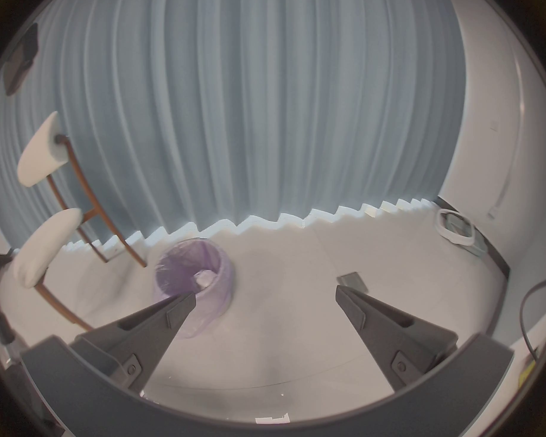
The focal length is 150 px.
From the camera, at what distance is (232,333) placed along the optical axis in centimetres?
45.7

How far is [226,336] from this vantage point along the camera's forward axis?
0.446 m

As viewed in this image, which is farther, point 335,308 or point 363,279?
point 363,279

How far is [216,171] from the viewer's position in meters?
0.729

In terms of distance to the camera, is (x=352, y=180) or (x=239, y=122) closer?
(x=239, y=122)

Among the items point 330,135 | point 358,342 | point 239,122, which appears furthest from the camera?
point 330,135

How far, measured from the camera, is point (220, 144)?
608 millimetres

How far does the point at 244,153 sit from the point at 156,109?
469 mm

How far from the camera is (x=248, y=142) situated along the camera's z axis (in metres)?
0.678

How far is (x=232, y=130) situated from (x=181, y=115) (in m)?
0.228

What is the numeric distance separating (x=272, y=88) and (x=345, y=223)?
841 millimetres

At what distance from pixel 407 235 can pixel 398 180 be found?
1.273ft

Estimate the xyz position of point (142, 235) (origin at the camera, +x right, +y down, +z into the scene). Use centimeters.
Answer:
(-77.3, 10.0, 73.8)

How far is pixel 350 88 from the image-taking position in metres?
0.545

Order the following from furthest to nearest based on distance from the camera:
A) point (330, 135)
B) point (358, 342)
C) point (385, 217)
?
point (385, 217)
point (330, 135)
point (358, 342)

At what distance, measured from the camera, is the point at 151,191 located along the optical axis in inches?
24.36

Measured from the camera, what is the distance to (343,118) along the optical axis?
2.091ft

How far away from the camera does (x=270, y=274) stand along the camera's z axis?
26.14 inches

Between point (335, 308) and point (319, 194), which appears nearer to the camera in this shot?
point (335, 308)

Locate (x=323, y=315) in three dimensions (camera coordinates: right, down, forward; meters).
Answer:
(0.194, 0.366, 0.509)

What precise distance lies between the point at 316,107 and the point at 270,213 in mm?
592

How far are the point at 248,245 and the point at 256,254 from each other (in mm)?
79

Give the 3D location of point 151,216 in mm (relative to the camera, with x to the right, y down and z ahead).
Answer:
(-724, -12, 765)
